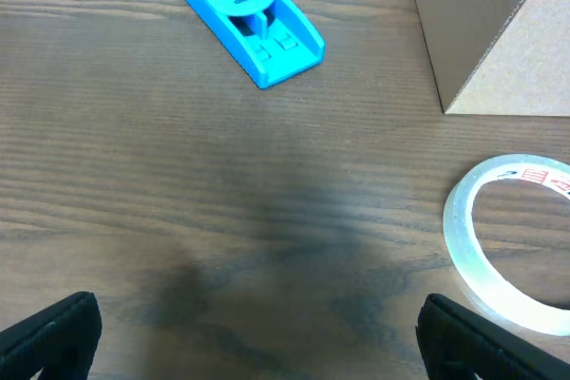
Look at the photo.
**Question:** Which side edge of the frame is the tape roll closest to: left or right? Return JSON.
**Answer:** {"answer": "right"}

**Question:** If the tape roll tows the blue pack behind it, which way is the pair heading in the image, right or left? Return JSON.
**Answer:** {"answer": "right"}

